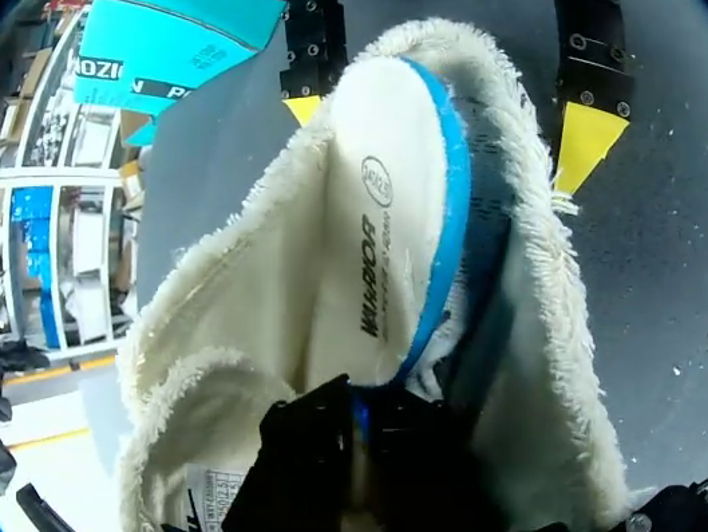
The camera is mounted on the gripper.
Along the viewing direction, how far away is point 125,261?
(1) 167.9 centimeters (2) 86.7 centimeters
1
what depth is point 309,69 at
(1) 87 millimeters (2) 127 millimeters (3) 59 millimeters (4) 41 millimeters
1
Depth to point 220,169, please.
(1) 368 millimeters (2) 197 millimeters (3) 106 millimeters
2
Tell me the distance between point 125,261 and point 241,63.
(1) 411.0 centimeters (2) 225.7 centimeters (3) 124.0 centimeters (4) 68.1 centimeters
2
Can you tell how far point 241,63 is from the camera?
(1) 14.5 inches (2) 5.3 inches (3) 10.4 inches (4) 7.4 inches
4
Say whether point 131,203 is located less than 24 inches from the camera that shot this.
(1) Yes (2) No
2
